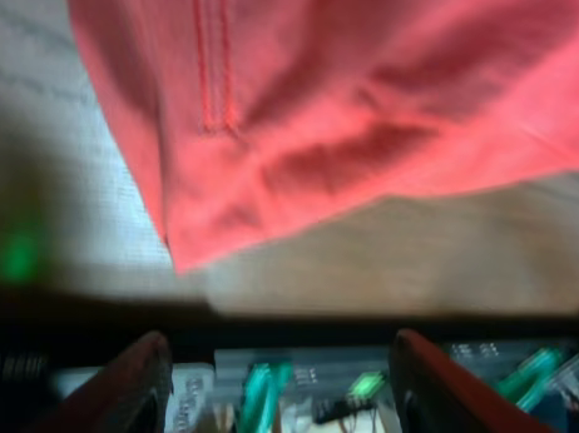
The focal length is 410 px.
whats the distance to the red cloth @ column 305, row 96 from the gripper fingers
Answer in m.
0.069
